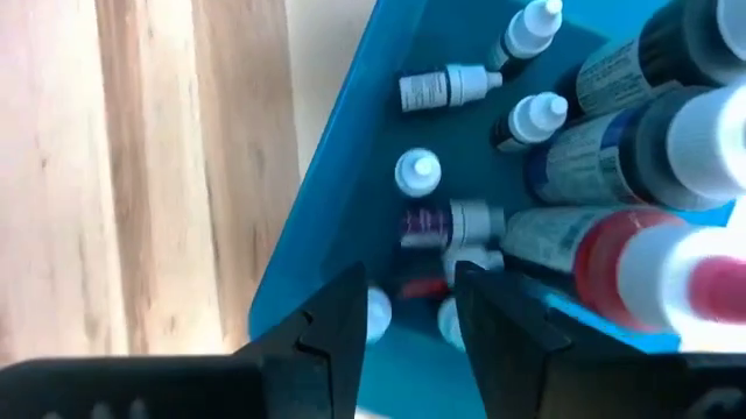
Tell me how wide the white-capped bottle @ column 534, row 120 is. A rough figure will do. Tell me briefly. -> Approximately 2 centimetres.
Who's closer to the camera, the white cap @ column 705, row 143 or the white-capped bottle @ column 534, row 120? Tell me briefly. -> It looks like the white cap is nearer.
